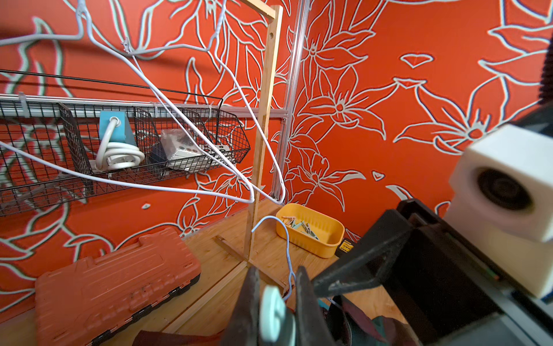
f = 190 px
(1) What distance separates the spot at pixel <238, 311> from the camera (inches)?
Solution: 2.6 in
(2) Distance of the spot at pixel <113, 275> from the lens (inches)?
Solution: 16.8 in
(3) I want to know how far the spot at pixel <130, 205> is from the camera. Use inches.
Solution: 20.1 in
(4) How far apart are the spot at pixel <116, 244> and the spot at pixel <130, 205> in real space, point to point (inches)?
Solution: 4.0 in
